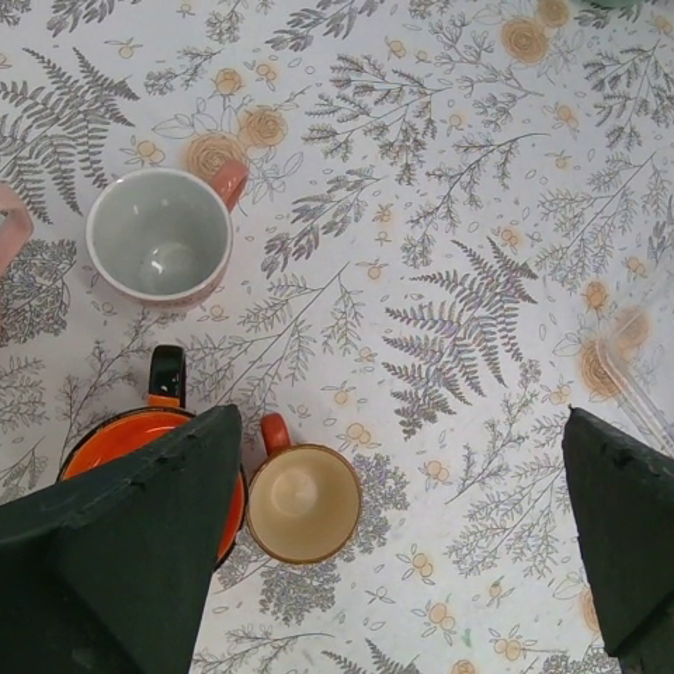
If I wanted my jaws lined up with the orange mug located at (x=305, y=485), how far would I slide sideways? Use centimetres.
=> left: 5.4
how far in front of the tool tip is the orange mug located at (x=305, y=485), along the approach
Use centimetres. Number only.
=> 7.3
